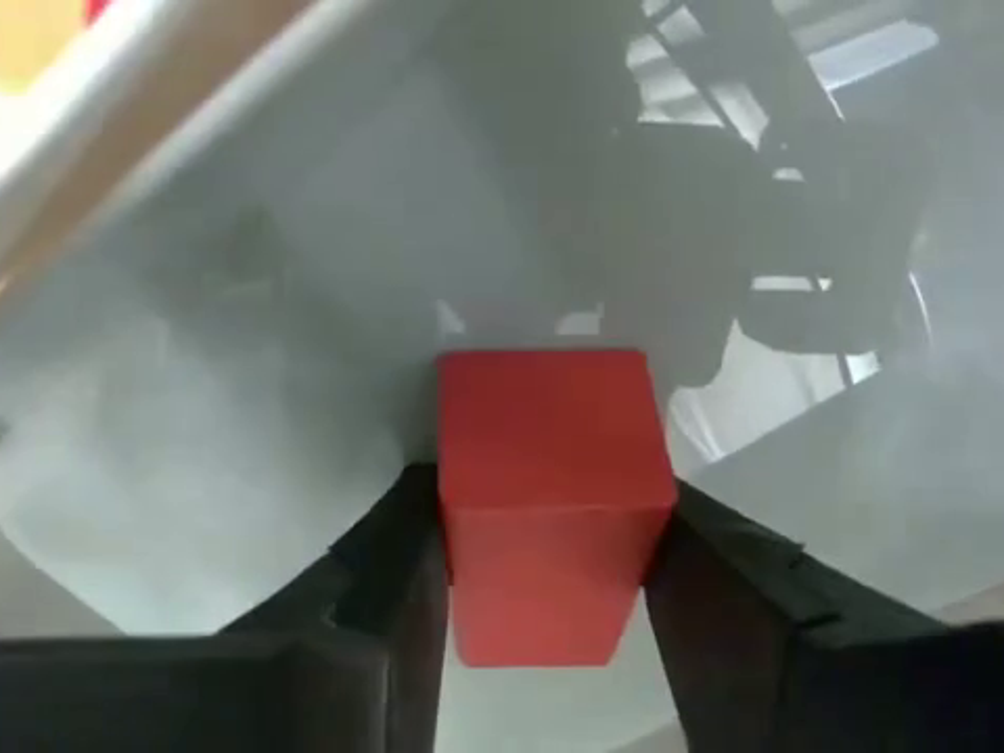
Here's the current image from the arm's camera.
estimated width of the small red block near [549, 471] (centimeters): 3
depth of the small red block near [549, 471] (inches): 4
